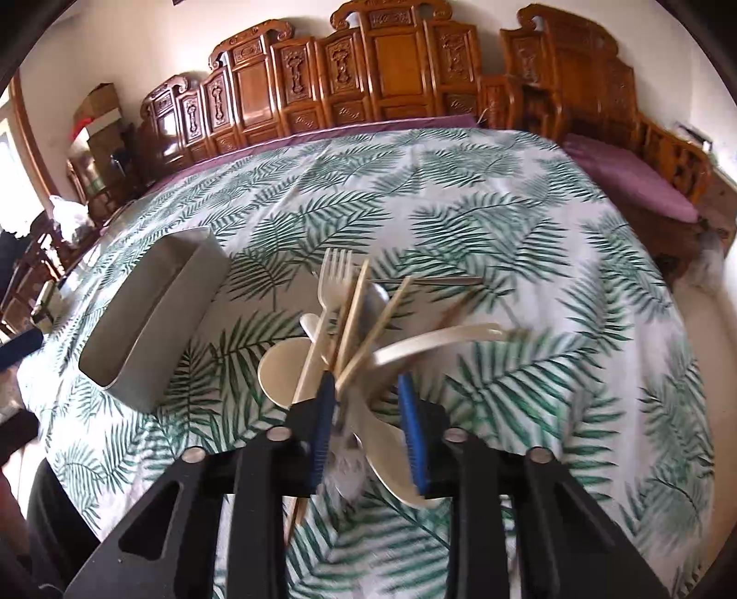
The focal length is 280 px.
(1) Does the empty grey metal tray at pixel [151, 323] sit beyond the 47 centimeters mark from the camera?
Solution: no
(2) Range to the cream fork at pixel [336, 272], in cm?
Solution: Around 22.4 centimeters.
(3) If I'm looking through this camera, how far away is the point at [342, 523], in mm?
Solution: 131 millimeters or so.
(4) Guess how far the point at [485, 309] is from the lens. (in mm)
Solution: Close to 210 millimeters.
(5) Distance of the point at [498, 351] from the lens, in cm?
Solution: Estimated at 18.6 centimeters.
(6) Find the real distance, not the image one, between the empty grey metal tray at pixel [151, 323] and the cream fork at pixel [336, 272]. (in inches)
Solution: Estimated: 6.7 inches.
